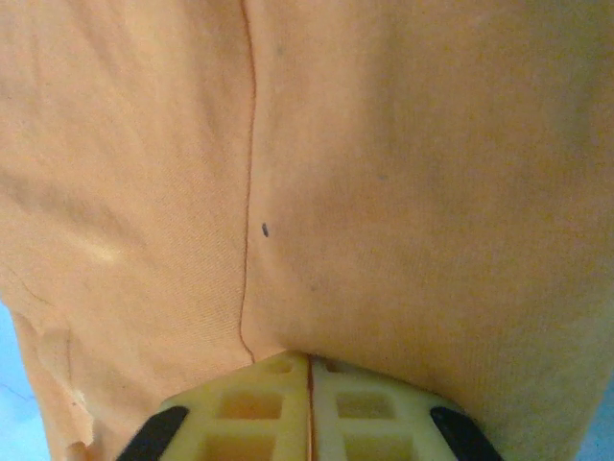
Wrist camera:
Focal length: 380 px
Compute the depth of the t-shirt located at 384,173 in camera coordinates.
6.9 centimetres
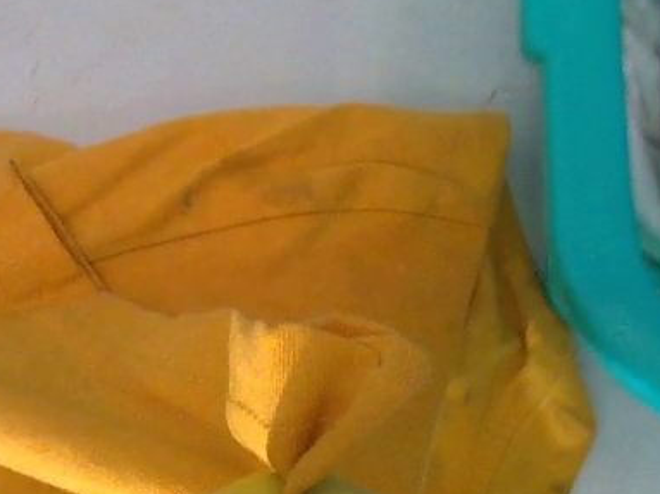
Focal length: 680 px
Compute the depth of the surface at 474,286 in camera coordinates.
20.4 centimetres
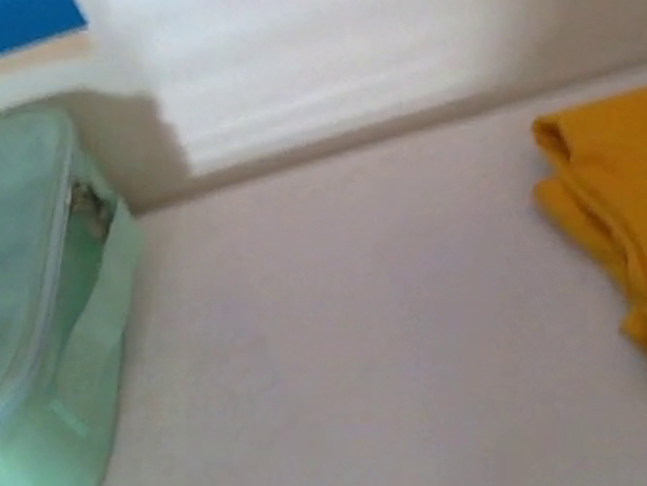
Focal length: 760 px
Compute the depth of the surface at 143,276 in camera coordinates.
49.1 centimetres
